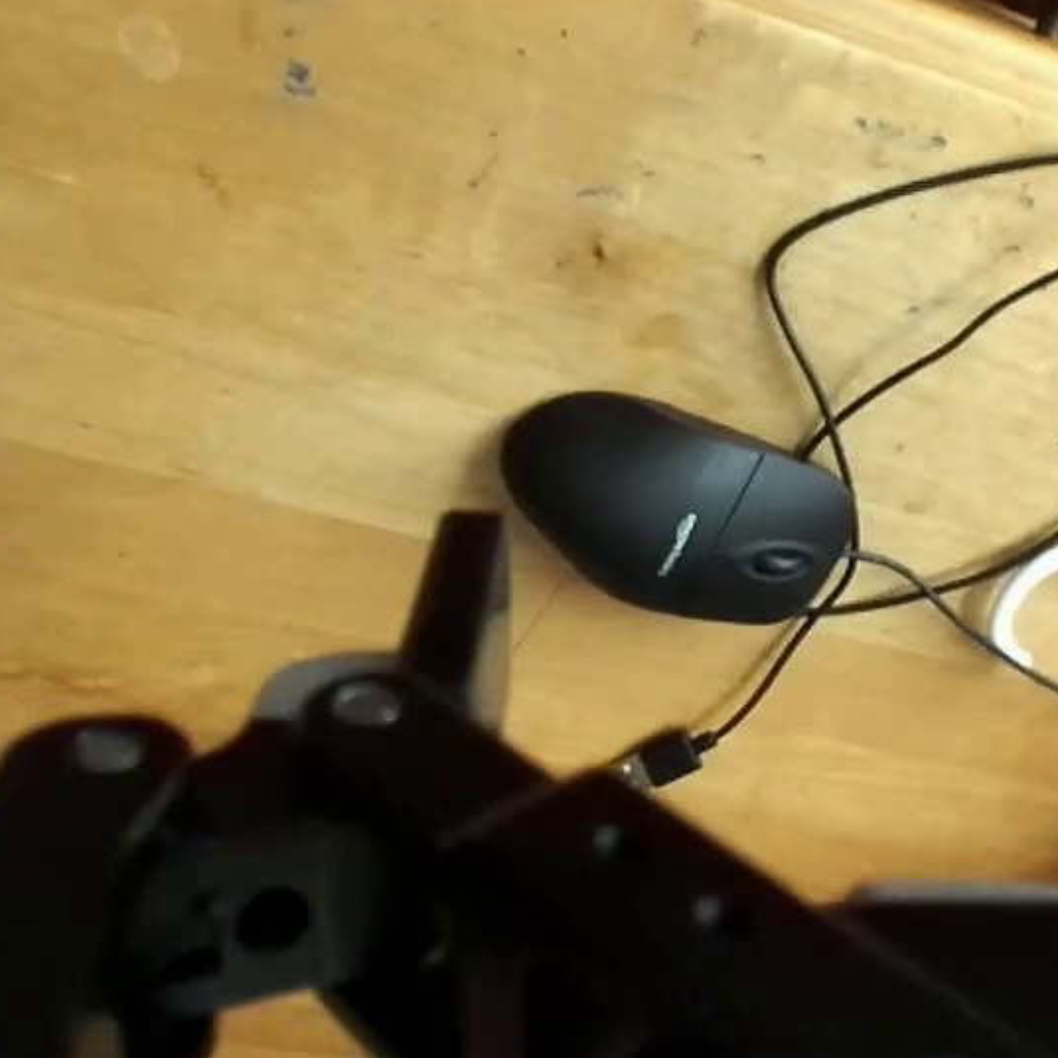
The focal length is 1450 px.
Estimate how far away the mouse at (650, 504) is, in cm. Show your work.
Real span ≈ 10.5 cm
Edge pixels: (499, 447), (831, 573)
Span in pixels = √((831 − 499)² + (573 − 447)²) = 355 px
Depth = focal length × real span ÷ span in pixels = 1450 × 10.5 ÷ 355 = 42.9 cm
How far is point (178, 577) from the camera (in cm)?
43.2
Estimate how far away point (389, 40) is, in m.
0.364
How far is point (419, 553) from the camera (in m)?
0.440
